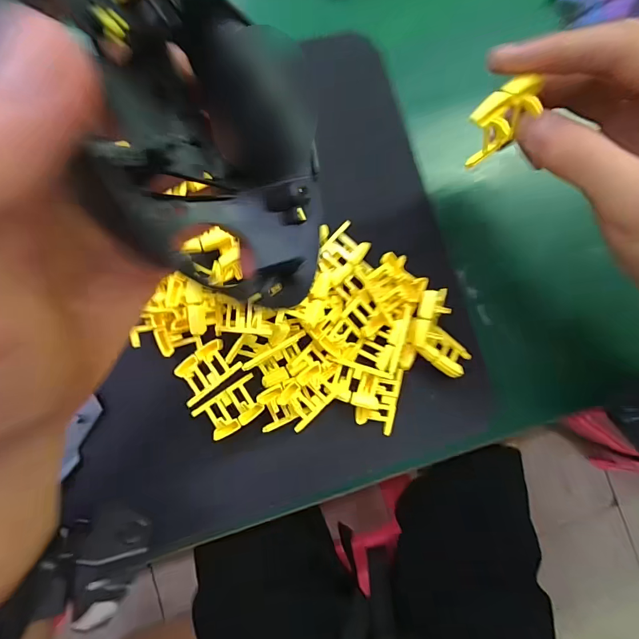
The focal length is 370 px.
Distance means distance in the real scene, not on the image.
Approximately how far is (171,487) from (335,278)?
0.187m

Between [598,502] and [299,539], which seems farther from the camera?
[598,502]

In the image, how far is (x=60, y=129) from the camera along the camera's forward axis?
0.191ft

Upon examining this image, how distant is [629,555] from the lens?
1.097m

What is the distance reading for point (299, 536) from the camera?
1.344ft

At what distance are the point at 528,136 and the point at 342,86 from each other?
14.1cm

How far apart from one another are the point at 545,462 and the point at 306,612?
1073mm

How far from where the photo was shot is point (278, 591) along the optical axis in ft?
1.279

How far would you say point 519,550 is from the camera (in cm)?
47.9

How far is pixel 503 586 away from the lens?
1.551 ft

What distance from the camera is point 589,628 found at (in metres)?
1.169

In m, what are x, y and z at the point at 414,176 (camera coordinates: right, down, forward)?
(0.068, -0.103, 0.265)

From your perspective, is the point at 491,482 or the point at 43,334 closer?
the point at 43,334

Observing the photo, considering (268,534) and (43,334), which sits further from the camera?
(268,534)

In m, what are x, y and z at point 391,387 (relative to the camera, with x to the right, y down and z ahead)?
(0.048, 0.045, 0.254)

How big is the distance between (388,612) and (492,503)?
0.615ft

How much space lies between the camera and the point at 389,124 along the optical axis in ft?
0.853

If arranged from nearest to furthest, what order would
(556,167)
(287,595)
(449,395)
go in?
(556,167) → (449,395) → (287,595)

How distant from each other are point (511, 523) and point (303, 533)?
10.72 inches

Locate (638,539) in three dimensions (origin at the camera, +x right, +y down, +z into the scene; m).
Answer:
(0.872, 0.598, 1.071)

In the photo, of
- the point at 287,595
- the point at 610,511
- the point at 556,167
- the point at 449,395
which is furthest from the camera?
the point at 610,511

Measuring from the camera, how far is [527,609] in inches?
17.95

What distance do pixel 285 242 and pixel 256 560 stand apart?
394 mm
